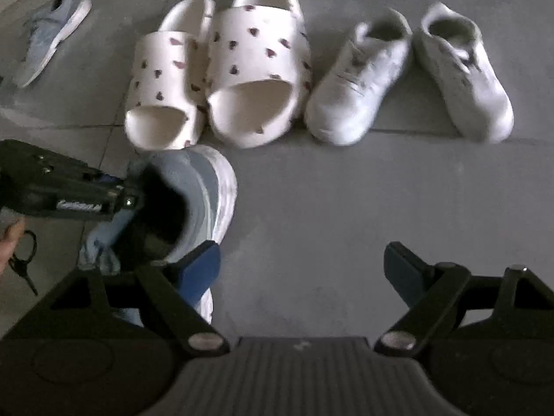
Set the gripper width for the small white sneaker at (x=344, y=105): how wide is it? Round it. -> around 6 cm
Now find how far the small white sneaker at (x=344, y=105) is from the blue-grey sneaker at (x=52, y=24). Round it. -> around 63 cm
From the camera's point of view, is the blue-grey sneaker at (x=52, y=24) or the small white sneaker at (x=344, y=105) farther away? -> the blue-grey sneaker
